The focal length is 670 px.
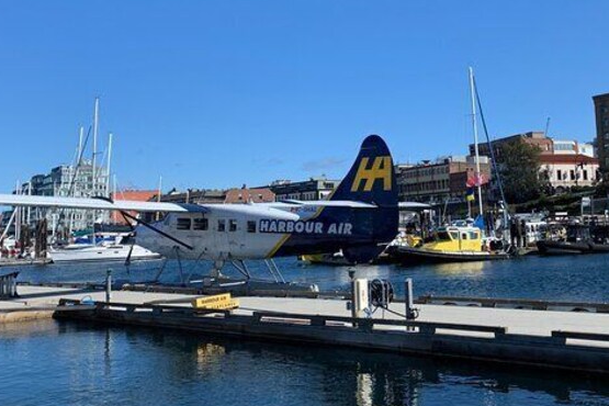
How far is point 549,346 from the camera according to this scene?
15.4m

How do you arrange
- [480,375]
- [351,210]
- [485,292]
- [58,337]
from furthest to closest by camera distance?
[485,292] > [351,210] > [58,337] > [480,375]

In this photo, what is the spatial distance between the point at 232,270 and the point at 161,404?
152 ft

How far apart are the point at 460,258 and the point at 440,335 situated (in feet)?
170

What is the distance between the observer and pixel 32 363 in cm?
2023

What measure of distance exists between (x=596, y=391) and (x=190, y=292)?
21410 mm

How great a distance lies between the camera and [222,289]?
31622mm

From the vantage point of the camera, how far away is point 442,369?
54.7 ft

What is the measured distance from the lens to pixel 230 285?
32.1 m

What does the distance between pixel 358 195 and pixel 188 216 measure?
28.4 feet

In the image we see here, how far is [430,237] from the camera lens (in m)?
76.6

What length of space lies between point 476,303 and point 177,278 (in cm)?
3768

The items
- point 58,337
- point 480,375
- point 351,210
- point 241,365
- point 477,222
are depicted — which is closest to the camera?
point 480,375

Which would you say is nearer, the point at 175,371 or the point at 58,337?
the point at 175,371

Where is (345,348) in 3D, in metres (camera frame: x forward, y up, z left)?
(19.28, -4.12, -1.17)

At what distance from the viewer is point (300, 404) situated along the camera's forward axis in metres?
14.7

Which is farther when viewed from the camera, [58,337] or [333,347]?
[58,337]

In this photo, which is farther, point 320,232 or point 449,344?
point 320,232

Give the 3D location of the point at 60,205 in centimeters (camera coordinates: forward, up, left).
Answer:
(2983, -8, 1037)

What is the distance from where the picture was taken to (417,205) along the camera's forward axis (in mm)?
35676

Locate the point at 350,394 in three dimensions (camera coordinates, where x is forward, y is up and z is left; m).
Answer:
(15.23, -4.27, -1.05)

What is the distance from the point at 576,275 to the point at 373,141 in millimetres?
27335

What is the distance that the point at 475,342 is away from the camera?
1676cm
